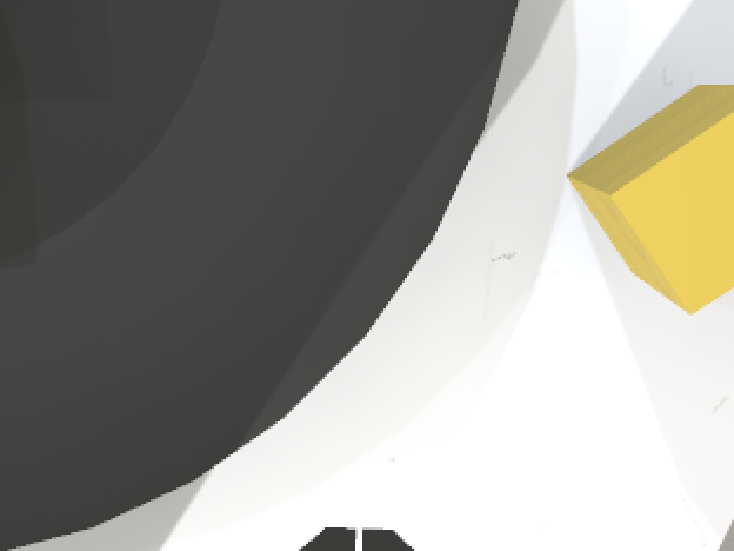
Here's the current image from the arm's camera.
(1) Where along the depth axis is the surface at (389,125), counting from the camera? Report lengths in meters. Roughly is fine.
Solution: 0.17
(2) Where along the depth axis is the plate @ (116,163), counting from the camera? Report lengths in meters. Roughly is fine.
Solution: 0.18
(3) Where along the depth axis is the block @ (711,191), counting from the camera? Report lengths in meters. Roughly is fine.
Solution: 0.15
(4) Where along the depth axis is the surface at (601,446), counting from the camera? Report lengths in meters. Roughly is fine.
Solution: 0.19
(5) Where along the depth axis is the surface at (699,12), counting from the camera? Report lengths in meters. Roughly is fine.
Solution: 0.18
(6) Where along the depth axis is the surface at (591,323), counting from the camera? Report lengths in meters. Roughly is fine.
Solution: 0.19
